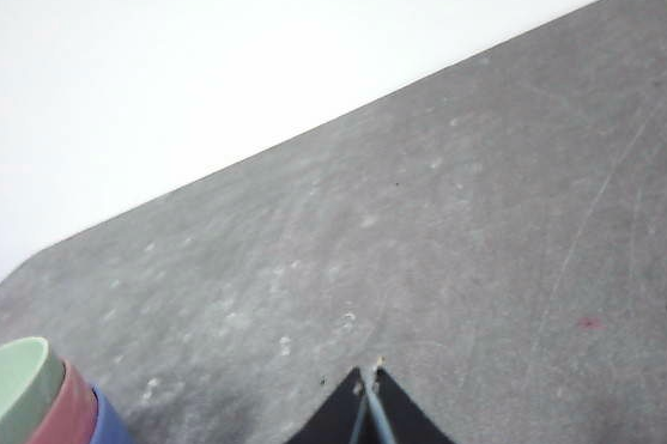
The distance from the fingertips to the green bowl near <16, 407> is 0.200 m.
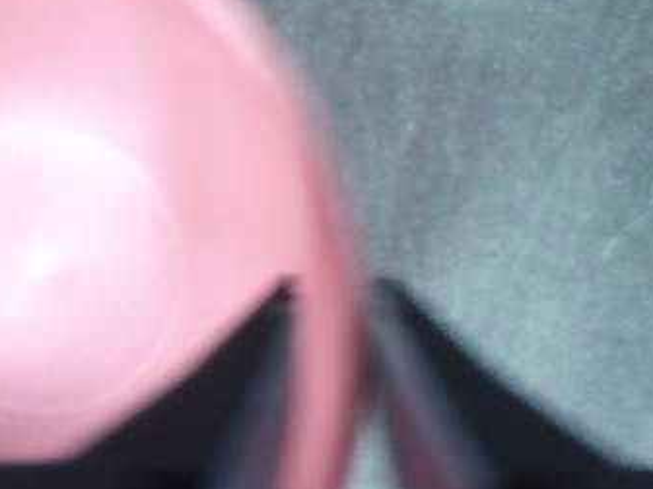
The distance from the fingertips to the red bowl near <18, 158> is 0.097 m.
